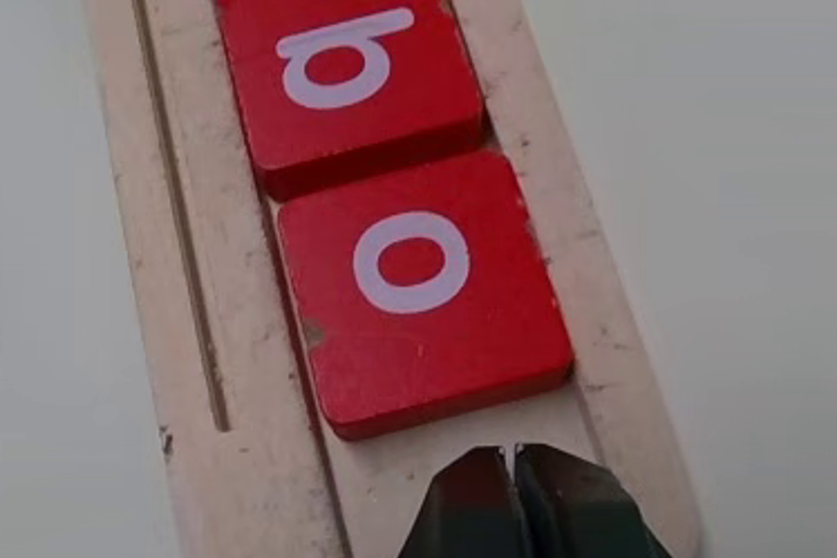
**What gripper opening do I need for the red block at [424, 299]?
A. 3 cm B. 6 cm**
A

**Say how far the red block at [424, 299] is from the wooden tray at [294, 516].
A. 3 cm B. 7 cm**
A

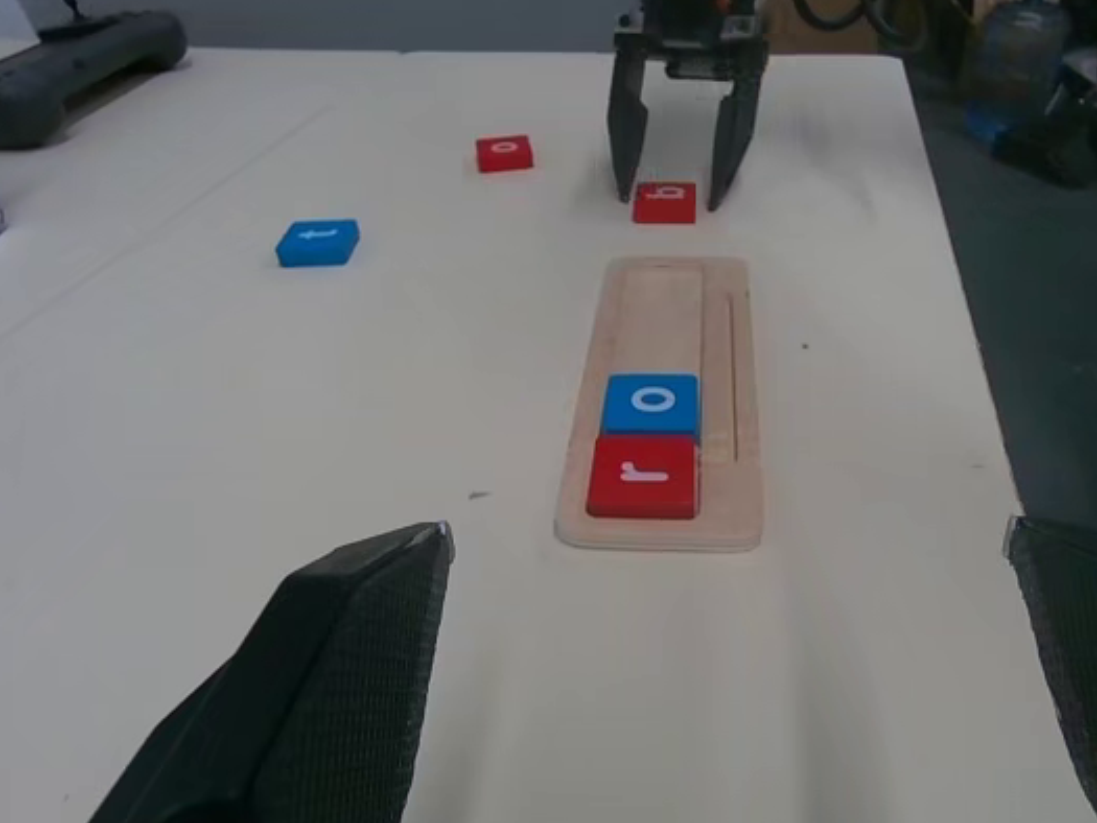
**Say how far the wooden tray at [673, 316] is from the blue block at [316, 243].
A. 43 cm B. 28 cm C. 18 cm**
C

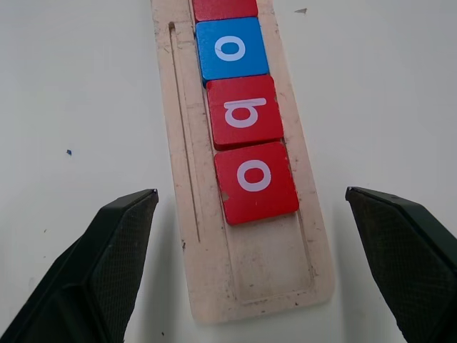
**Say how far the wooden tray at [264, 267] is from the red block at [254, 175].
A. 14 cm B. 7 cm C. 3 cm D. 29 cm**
C

